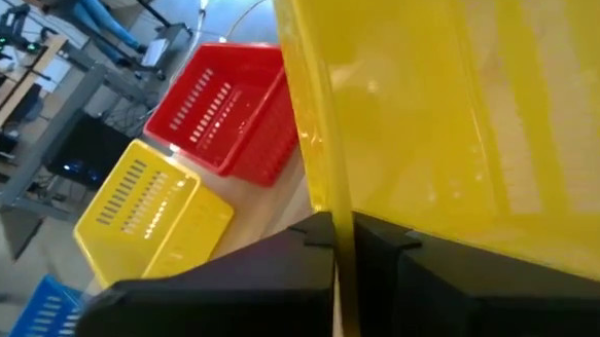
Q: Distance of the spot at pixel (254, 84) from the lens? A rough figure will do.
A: ~36 centimeters
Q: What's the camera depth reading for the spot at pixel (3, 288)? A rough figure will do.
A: ~276 centimeters
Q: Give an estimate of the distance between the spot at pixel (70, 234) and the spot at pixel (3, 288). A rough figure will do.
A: ~83 centimeters
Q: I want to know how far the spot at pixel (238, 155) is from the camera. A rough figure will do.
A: ~24 centimeters
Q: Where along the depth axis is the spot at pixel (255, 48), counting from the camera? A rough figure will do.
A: ~30 centimeters
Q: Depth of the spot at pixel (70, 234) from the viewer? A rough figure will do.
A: ~259 centimeters
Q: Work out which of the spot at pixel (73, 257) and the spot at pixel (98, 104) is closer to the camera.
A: the spot at pixel (73, 257)
